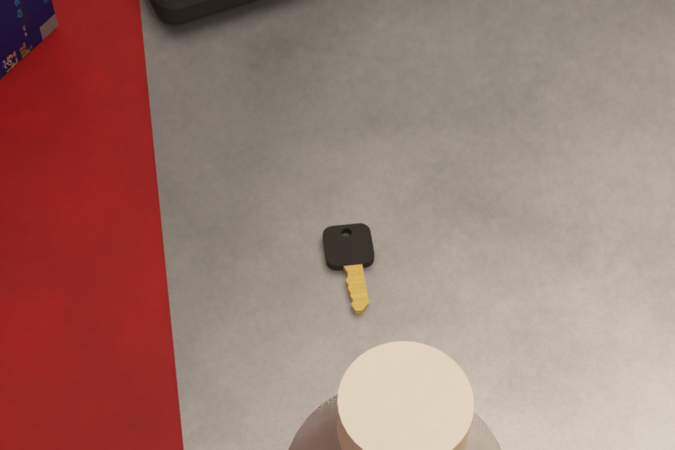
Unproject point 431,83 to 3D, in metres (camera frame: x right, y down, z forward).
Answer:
(0.039, -0.059, 0.516)

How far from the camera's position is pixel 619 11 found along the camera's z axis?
541 millimetres

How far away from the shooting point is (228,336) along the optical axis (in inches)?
17.57

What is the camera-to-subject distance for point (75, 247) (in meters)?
0.47

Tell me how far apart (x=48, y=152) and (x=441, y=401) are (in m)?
0.27

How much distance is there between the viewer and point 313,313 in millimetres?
452

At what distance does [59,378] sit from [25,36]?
0.16 metres

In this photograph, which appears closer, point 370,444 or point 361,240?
point 370,444

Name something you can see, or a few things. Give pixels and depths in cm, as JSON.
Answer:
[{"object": "key", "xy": [351, 259], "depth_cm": 46.2}]

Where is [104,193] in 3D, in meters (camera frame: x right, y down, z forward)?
(-0.091, -0.012, 0.483)

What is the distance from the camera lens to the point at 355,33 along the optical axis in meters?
0.53

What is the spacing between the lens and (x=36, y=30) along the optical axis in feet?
1.71

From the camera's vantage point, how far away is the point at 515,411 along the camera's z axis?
0.43 m

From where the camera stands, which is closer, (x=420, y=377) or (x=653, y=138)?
(x=420, y=377)

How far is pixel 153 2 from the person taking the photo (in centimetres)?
53.1

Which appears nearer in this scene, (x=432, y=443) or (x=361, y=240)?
(x=432, y=443)

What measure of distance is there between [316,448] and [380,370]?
0.105 feet

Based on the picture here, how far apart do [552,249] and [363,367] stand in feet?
0.68
